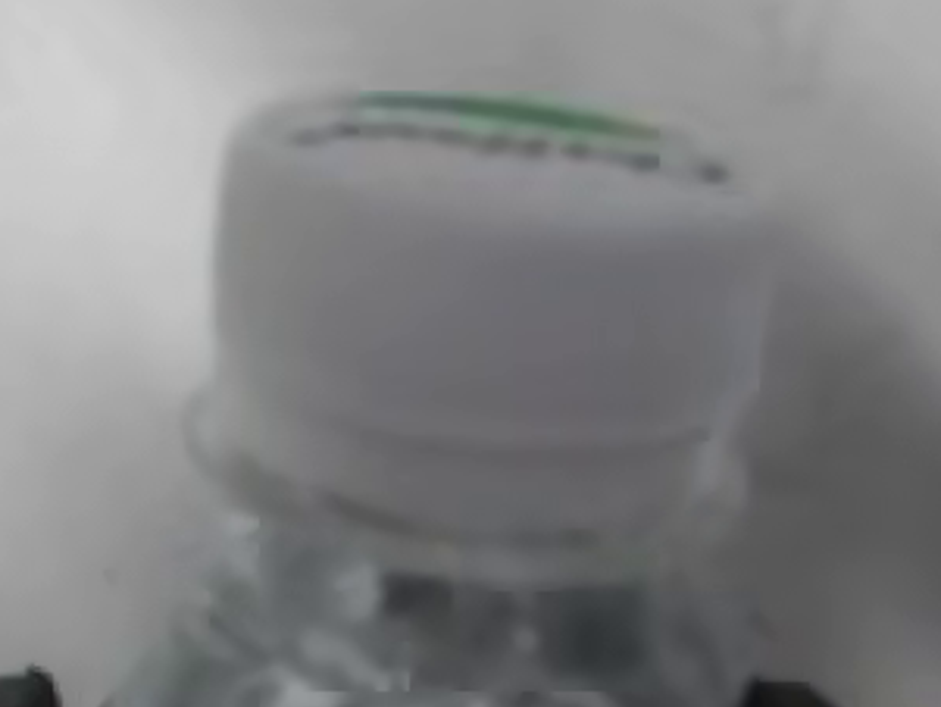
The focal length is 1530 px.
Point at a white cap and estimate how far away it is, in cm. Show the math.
Location: (489, 301)
Opposite edges: (217, 295), (760, 339)
Size in pixels = sqrt((760 - 217)^2 + (339 - 295)^2) = 545 px
Actual size: about 5.5 cm
Depth = focal length * actual size / size in pixels = 1530 * 5.5 / 545 = 15.4 cm
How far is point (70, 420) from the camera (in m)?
0.161
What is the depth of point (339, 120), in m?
0.154
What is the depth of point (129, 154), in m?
0.156
